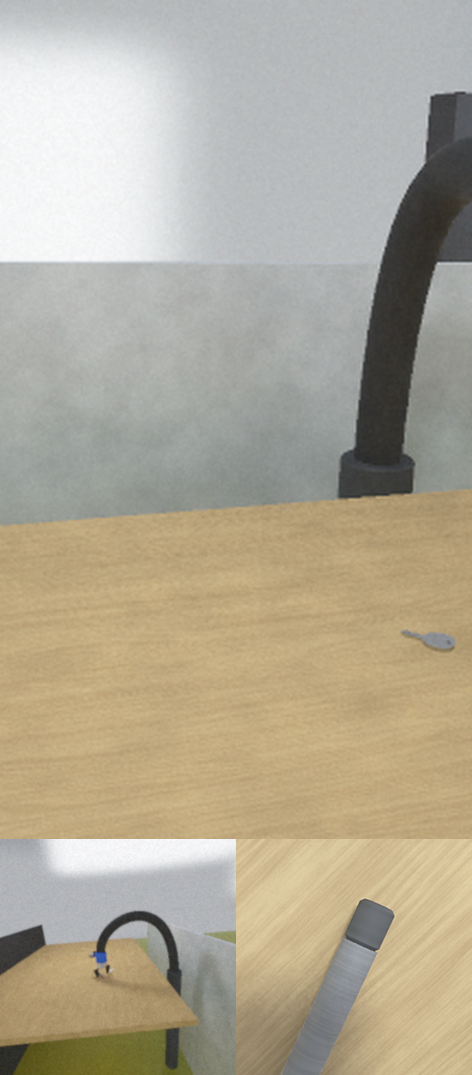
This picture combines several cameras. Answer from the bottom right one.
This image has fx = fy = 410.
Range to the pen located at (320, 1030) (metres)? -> 0.111 metres
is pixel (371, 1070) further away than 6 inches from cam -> no
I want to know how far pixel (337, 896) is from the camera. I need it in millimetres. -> 118 millimetres
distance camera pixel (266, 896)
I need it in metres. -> 0.116 metres
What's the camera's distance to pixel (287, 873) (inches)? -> 4.6 inches
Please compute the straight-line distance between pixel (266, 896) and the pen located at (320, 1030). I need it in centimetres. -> 4.1 centimetres
